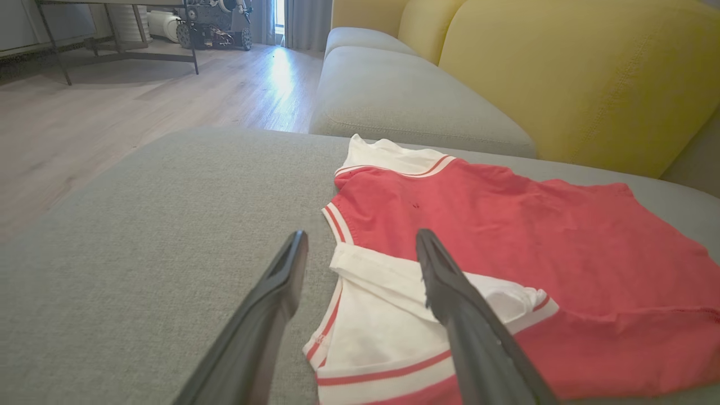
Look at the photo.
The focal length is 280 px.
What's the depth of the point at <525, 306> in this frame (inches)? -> 6.2 in
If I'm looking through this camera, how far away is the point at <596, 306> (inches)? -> 8.5 in
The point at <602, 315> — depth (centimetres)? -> 20.7 cm
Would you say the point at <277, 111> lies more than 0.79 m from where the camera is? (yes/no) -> yes
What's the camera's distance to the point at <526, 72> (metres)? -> 0.795 m
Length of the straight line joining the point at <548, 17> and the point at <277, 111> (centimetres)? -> 130.4 cm
